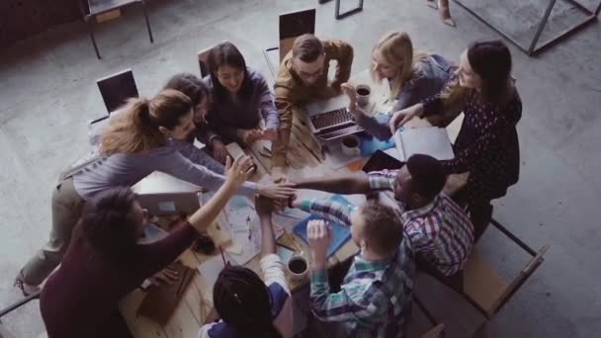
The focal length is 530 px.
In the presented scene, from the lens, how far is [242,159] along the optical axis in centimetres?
229

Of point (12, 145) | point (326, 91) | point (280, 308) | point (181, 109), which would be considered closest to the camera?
point (280, 308)

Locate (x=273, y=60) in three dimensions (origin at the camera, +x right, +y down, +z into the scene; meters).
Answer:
(-0.17, -0.67, 3.28)

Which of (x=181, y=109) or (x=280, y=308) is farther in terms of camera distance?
(x=181, y=109)

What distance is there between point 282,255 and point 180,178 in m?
0.58

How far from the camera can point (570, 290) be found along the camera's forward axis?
2.99 metres

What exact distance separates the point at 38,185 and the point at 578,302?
3.31 meters

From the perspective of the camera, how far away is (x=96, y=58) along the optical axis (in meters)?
4.09

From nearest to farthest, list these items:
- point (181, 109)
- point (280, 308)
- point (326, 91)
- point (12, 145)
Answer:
point (280, 308) < point (181, 109) < point (326, 91) < point (12, 145)

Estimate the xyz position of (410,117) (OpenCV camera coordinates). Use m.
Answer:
(0.55, -0.26, 2.63)

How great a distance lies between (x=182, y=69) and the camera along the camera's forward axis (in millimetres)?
4023

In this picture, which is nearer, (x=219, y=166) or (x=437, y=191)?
(x=437, y=191)

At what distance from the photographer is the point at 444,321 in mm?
2379

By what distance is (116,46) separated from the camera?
4168 millimetres

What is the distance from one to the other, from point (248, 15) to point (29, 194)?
7.48 ft

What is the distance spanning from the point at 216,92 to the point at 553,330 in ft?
7.20

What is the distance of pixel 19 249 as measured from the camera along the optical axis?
3.05 m

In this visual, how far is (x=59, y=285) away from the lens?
1.86 metres

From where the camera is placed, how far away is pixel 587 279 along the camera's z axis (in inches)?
120

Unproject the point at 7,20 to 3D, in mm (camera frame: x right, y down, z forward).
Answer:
(-2202, -1118, 3949)

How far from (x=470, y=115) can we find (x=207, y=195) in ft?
4.14

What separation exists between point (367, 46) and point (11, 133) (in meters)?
2.71
